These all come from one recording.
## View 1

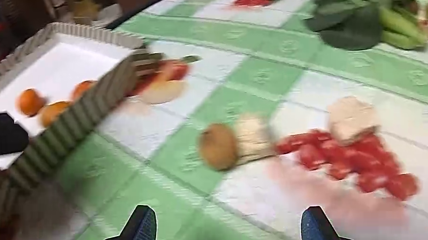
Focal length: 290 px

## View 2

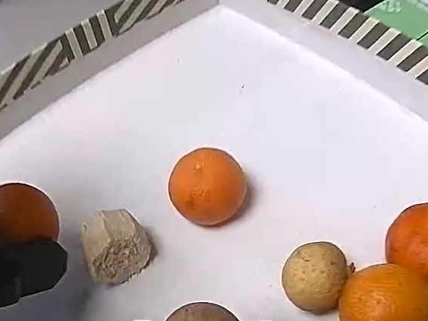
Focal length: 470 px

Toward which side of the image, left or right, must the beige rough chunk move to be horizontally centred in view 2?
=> right
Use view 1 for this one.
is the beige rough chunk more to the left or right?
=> right
